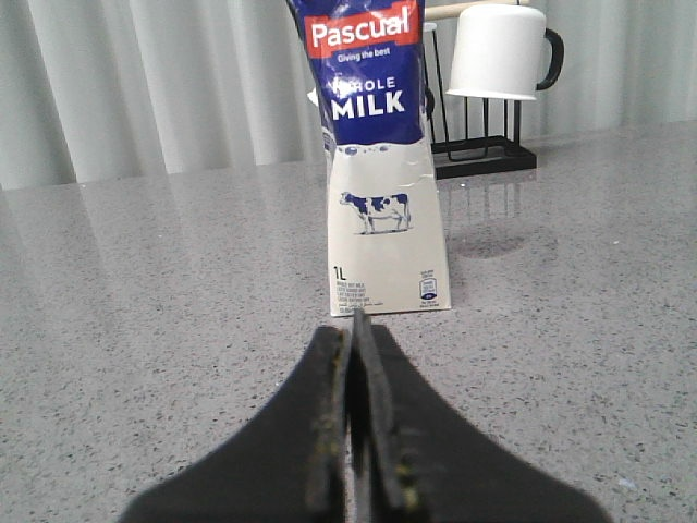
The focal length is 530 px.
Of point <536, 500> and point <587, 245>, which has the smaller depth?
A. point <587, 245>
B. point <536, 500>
B
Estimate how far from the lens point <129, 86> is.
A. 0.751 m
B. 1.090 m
A
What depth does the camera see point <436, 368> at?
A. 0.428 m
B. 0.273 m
B
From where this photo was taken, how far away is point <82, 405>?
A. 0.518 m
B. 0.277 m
B
